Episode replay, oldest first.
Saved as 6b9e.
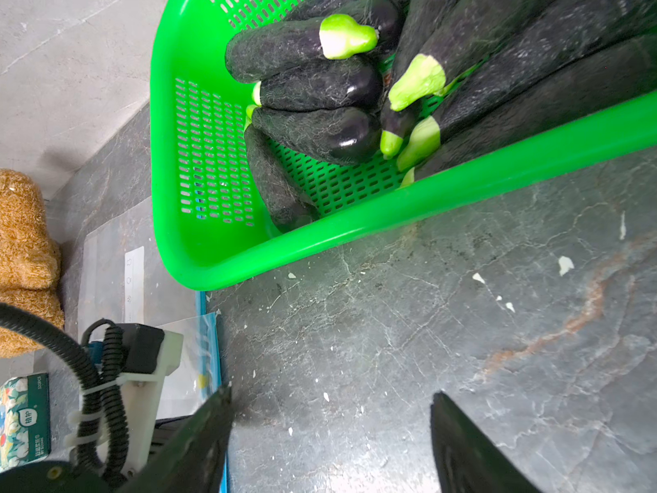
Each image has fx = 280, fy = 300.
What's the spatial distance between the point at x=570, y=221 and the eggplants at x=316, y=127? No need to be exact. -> Approximately 18 centimeters
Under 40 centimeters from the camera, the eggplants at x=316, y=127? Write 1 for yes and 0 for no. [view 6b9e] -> 1
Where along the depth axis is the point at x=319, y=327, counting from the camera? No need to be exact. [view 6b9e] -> Approximately 25 centimeters
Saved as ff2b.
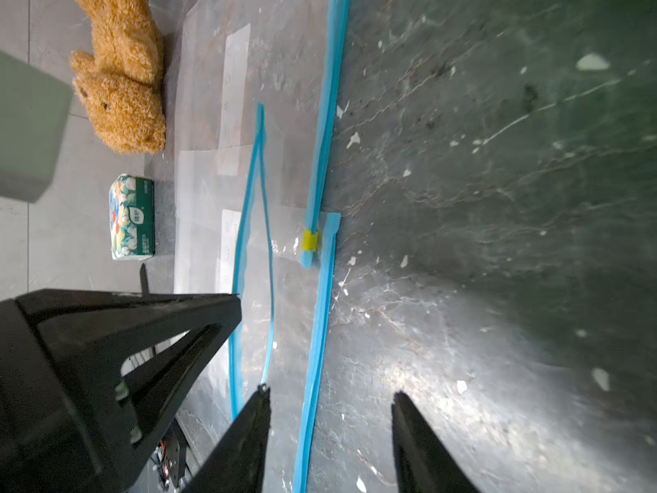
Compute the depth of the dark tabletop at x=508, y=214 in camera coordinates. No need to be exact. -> Approximately 12 centimeters
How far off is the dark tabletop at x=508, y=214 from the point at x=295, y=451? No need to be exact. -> Approximately 22 centimeters
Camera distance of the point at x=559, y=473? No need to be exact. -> Approximately 10 centimeters
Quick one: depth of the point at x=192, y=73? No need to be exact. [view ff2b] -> Approximately 39 centimeters
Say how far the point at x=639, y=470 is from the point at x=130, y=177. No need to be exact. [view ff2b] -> Approximately 66 centimeters
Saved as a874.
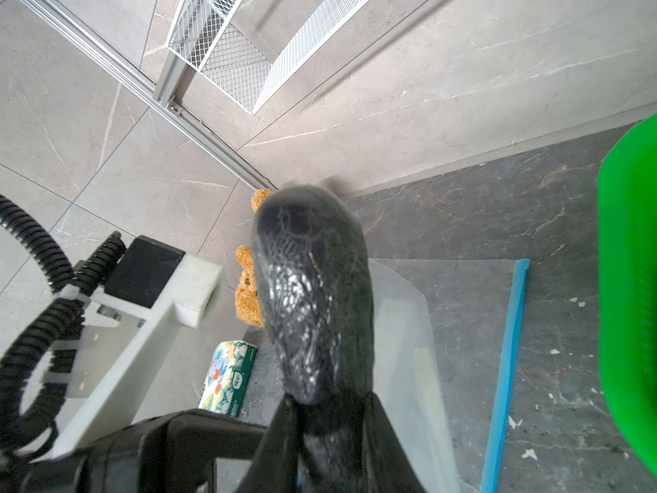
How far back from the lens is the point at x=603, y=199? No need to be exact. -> Approximately 21 centimeters
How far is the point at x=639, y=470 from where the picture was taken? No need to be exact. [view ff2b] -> Approximately 9 centimeters
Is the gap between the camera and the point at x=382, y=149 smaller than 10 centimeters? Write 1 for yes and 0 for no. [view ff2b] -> 0
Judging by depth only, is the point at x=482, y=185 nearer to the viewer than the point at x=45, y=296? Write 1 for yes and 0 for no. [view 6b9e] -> 1
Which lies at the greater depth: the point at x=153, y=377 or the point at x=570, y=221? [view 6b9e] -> The point at x=153, y=377
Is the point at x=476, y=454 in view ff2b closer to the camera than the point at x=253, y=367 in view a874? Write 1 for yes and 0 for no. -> 1
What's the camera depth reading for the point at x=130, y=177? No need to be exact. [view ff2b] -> Approximately 51 centimeters
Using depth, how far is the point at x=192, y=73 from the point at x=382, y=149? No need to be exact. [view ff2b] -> Approximately 36 centimeters
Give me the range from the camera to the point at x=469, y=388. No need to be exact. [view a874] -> Approximately 30 centimeters
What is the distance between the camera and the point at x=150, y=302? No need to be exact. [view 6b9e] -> Approximately 39 centimeters
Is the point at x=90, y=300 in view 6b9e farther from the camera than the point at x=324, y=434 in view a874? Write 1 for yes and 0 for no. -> 1
